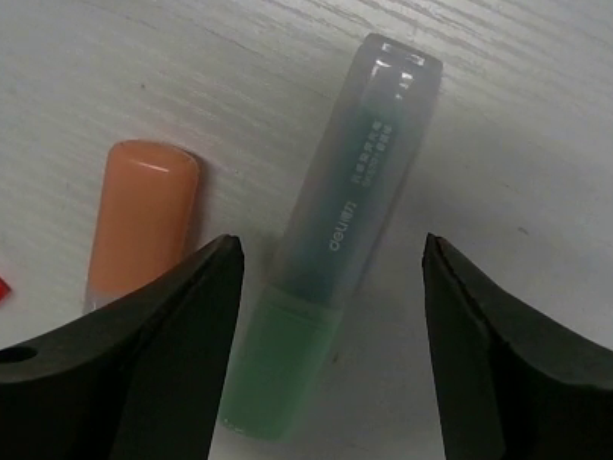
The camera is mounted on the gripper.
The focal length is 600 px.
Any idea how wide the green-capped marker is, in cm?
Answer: 2.6 centimetres
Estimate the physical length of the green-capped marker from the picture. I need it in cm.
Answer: 11.8 centimetres
